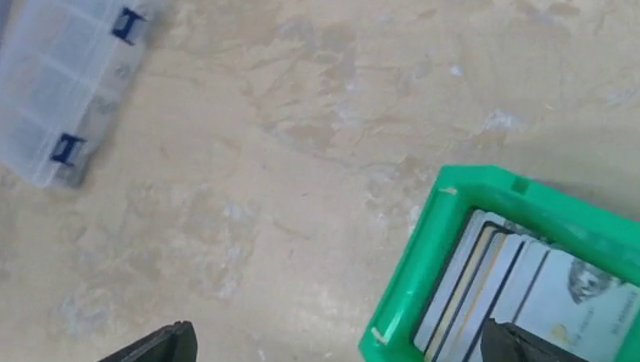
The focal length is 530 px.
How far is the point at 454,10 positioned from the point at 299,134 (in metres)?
0.139

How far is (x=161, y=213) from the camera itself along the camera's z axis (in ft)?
1.458

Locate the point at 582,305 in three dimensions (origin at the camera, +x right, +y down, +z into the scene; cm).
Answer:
(13.7, 6.5, 26.6)

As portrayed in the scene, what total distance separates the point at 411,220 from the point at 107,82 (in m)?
0.302

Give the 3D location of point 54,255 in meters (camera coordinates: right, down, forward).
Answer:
(-0.245, 0.069, 0.494)

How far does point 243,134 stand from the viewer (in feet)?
1.388

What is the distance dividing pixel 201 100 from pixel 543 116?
10.67 inches

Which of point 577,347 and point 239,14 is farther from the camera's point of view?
point 239,14

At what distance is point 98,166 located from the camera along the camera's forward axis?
1.617 ft

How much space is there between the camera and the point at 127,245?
1.489 ft

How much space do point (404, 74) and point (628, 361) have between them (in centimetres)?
22.4

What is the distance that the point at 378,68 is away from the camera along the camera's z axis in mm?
381

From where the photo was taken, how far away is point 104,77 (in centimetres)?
47.2

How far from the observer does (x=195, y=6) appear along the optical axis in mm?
483

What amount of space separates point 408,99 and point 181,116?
202mm

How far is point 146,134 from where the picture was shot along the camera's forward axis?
473 mm

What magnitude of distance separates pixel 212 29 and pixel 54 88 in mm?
149

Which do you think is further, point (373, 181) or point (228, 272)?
point (228, 272)

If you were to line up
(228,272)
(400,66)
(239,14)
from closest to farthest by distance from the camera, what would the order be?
(400,66) → (228,272) → (239,14)

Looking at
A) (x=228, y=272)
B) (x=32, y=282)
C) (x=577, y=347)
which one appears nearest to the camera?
(x=577, y=347)

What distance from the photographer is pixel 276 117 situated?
1.353 ft

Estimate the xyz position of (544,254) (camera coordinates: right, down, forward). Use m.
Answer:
(0.119, 0.039, 0.273)

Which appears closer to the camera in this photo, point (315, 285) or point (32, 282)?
point (315, 285)
